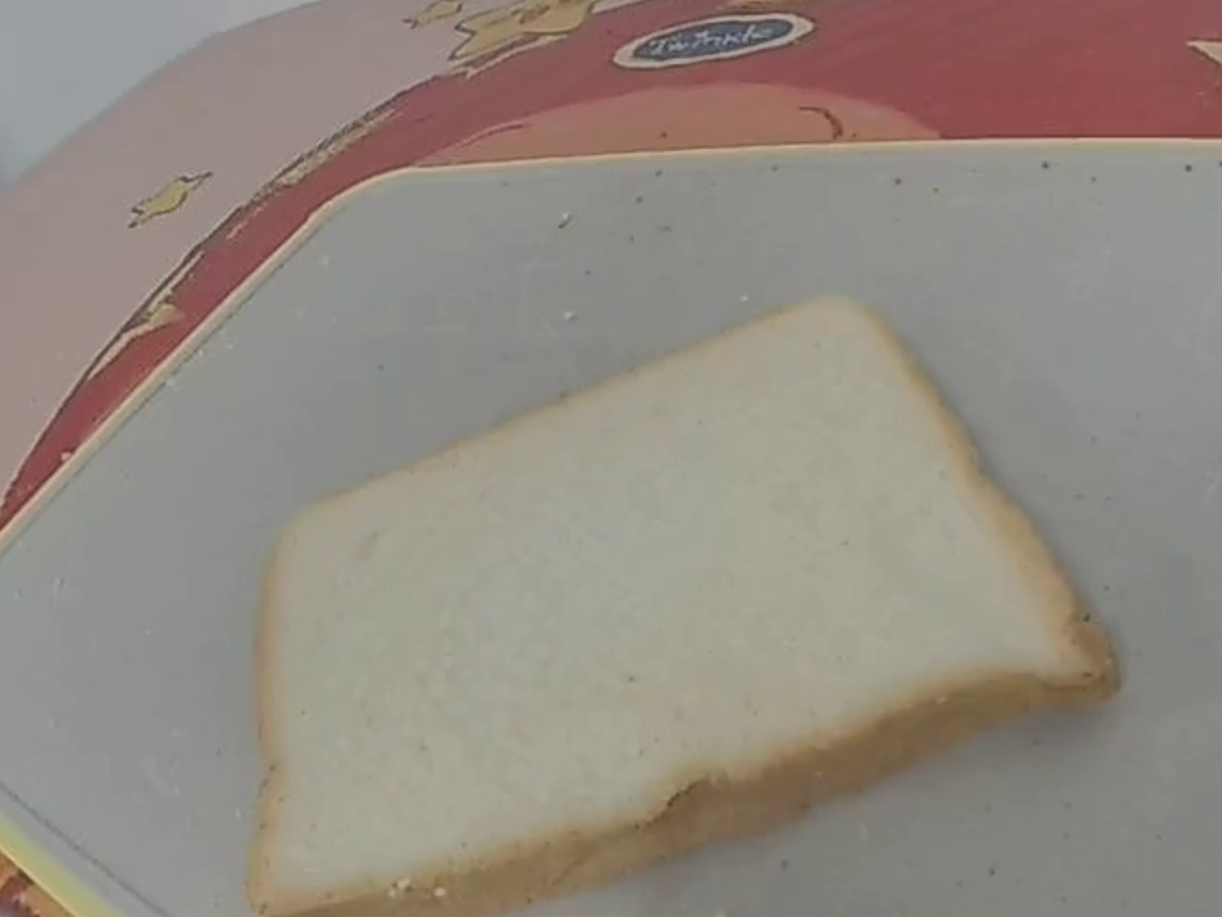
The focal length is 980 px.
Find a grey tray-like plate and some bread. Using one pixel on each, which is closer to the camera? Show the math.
Grey tray-like plate: pixel (1153, 902), depth ≈ 8.0 cm
Bread: pixel (738, 580), depth ≈ 11.2 cm
Depths: 8.0 < 11.2
Answer: grey tray-like plate
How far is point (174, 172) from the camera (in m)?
0.36
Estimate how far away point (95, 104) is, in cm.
64.7
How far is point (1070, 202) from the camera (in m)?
0.16
